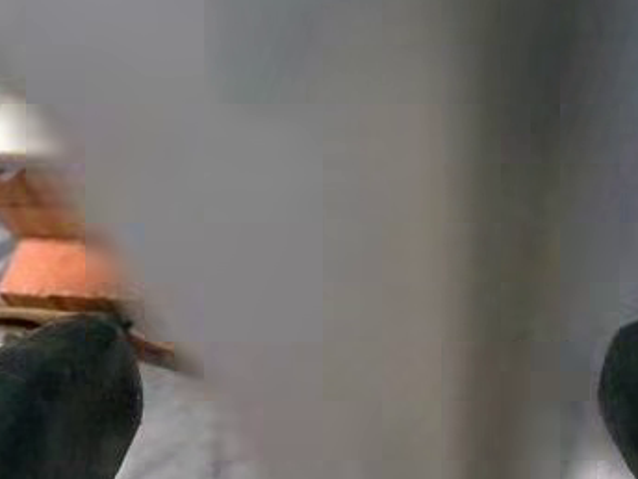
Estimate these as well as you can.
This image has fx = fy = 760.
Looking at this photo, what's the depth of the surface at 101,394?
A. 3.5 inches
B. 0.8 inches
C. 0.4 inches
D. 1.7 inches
A

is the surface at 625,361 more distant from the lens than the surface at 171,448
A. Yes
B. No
B

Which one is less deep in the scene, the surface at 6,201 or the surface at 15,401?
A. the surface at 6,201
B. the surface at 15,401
B

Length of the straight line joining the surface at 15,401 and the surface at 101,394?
0.7 inches

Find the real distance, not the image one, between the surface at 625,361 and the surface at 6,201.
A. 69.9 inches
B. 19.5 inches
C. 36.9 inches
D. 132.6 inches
C

